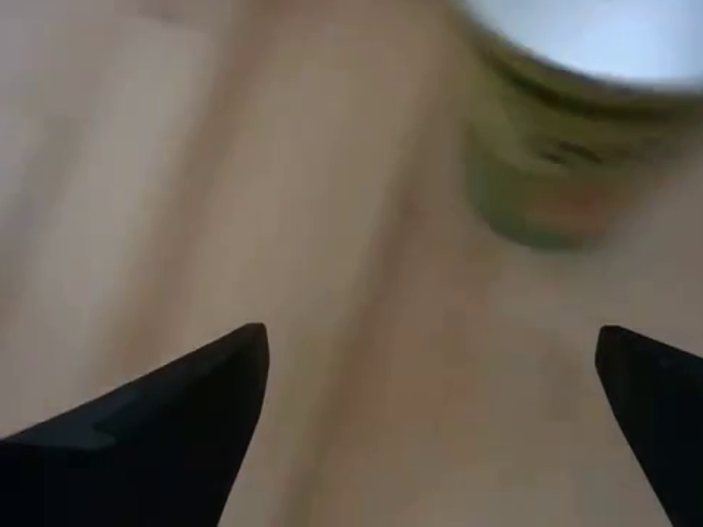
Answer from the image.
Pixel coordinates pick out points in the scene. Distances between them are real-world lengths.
Euclidean the spot at (120, 409)–the spot at (123, 290) = 129 mm.
Euclidean the spot at (180, 384)–the spot at (82, 218) = 149 mm.
Euclidean the spot at (361, 350)–the spot at (148, 315) = 81 mm.
greater camera distance (the spot at (180, 384), the spot at (123, 290)) = The spot at (123, 290).
farther object (the spot at (361, 350) | the spot at (16, 340)) = The spot at (16, 340).
the spot at (148, 315) behind the spot at (120, 409) (depth) = 113 mm.
